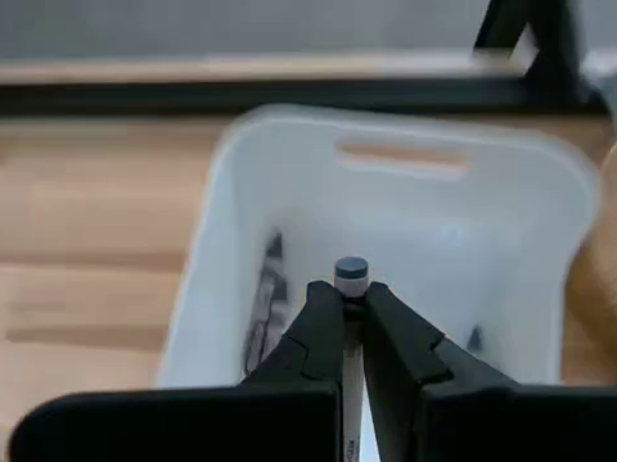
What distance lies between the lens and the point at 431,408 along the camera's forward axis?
0.054 m

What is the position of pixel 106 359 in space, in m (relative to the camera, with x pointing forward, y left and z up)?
(0.230, 0.111, -0.071)

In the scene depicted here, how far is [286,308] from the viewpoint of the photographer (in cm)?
21.7

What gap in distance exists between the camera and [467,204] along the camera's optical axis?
0.578ft

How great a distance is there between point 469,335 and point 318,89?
0.520 ft

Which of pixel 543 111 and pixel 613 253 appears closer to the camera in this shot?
pixel 613 253

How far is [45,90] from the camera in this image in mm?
268

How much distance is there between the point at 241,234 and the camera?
0.188 meters

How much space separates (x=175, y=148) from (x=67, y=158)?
0.238ft

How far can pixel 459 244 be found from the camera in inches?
7.74

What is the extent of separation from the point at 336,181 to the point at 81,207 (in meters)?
0.168

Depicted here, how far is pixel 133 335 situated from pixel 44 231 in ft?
0.295

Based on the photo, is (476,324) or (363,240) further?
(363,240)

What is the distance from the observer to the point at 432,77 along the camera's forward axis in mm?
231

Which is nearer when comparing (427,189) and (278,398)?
(278,398)

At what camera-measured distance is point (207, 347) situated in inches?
6.56

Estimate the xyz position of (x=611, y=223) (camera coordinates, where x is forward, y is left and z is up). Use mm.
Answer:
(178, -133, 3)
